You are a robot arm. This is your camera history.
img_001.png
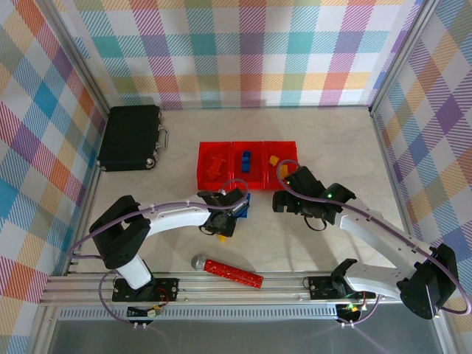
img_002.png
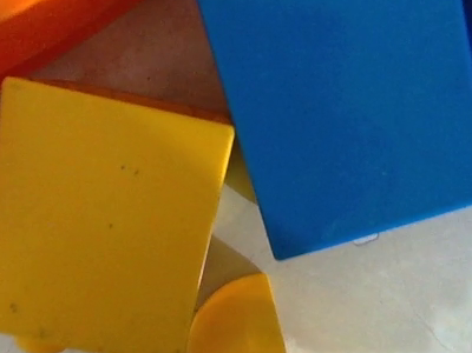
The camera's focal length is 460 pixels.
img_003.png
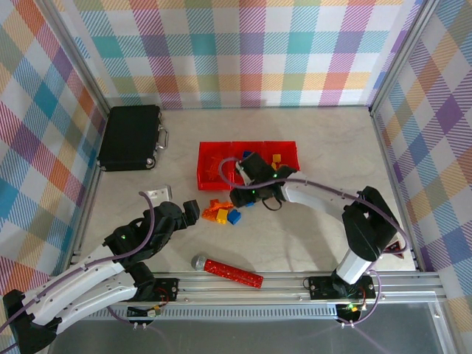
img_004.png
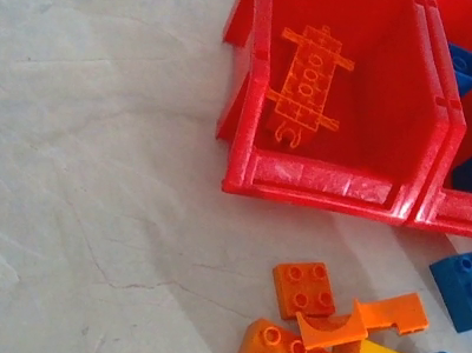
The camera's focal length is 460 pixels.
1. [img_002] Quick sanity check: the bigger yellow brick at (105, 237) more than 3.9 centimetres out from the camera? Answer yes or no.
yes
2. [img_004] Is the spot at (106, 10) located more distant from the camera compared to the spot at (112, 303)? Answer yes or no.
yes
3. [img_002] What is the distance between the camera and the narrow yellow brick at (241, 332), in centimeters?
7.6 centimetres
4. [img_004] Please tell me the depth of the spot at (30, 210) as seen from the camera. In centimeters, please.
25.0 centimetres
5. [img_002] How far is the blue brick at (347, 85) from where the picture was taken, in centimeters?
6.2 centimetres
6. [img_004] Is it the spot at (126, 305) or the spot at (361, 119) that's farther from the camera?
the spot at (361, 119)
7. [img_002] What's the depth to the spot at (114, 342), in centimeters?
6.8 centimetres
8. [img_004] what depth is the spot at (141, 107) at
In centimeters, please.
30.9 centimetres
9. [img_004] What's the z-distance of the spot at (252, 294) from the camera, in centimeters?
26.8 centimetres
